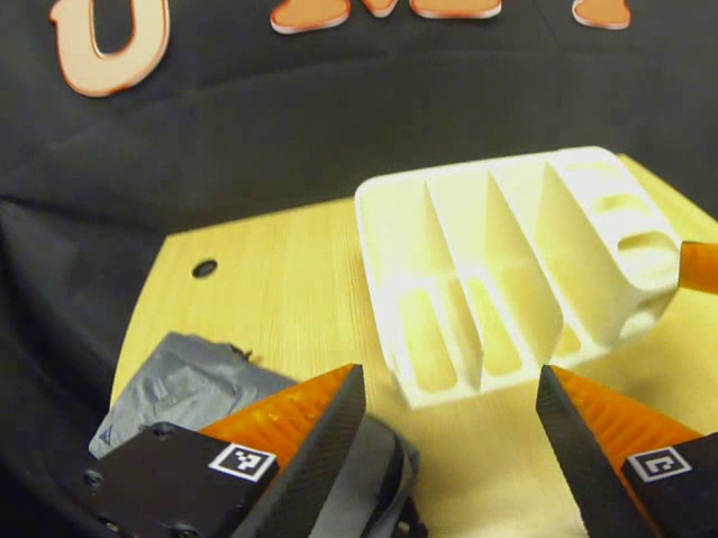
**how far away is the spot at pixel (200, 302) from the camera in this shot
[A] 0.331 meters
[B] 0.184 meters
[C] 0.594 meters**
C

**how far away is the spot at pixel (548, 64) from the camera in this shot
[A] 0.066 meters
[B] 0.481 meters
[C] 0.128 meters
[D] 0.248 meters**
B

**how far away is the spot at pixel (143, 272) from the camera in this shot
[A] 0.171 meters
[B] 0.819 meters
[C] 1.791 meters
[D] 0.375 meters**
B

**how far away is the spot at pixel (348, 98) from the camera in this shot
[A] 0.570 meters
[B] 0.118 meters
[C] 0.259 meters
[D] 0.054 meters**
A

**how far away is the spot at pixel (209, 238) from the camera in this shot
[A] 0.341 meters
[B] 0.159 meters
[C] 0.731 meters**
C

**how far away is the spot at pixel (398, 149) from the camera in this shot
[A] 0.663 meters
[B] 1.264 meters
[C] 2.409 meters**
A

